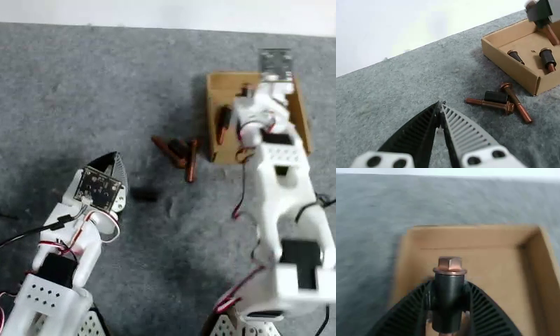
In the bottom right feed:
Work out whether the open cardboard box at pixel 471,229 or the point at 353,217 is the more distant one. the point at 353,217
Work out whether the point at 418,272 or the point at 478,194 is the more distant one. the point at 478,194
Work out whether the point at 509,266 or the point at 360,207 is the more distant one. the point at 360,207
Work out whether the point at 375,284 or the point at 481,181 is the more distant one. the point at 481,181
Report the point-to-point distance between the open cardboard box at pixel 471,229 and the point at 360,207. Use cm. 18.4 cm
how far is it the point at 375,284 to the point at 353,217
Use cm. 12.1 cm
